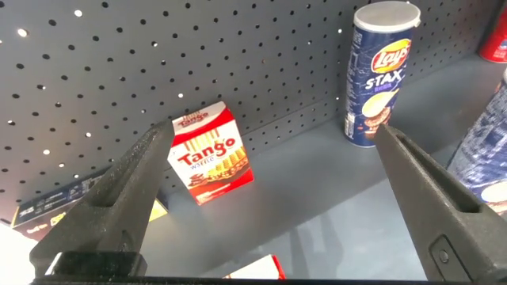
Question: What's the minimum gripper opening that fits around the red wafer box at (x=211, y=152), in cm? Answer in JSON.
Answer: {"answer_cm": 10}

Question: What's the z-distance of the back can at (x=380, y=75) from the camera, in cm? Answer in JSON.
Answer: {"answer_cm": 35}

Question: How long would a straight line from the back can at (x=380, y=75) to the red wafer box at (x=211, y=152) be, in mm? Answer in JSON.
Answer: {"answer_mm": 250}

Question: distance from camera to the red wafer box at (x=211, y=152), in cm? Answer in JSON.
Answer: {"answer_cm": 36}

